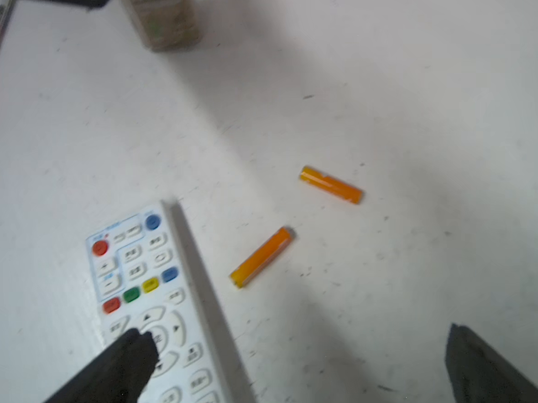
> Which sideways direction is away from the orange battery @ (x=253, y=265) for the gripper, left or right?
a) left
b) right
b
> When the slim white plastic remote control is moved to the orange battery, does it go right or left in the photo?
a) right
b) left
a
